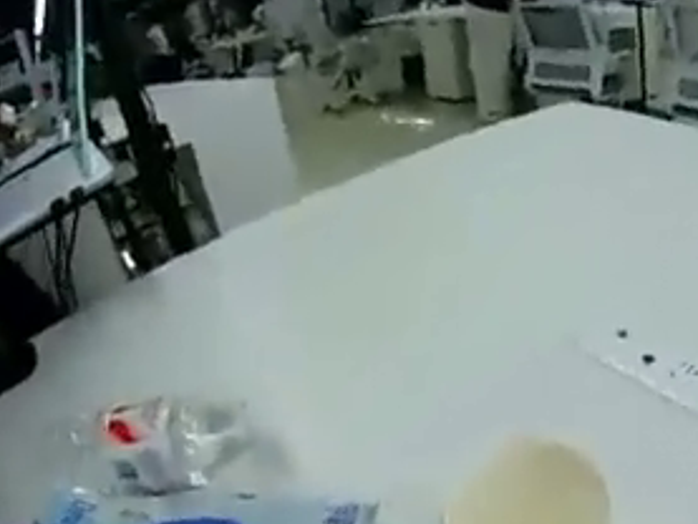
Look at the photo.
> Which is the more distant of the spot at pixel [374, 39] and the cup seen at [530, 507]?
The spot at pixel [374, 39].
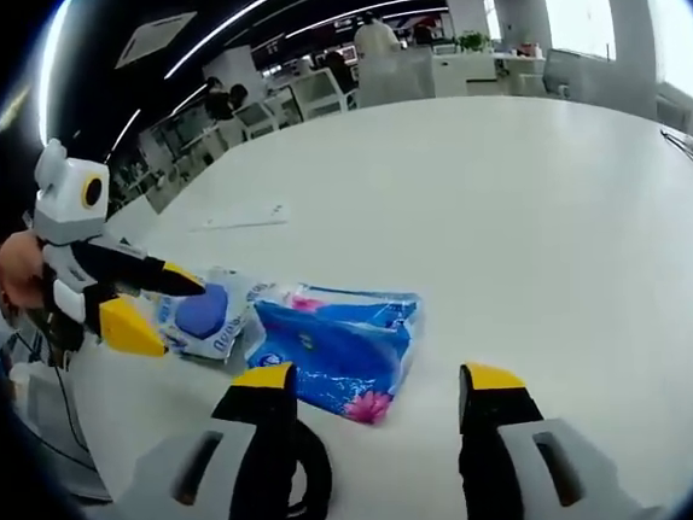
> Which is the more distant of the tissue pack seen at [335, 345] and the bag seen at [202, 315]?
The bag.
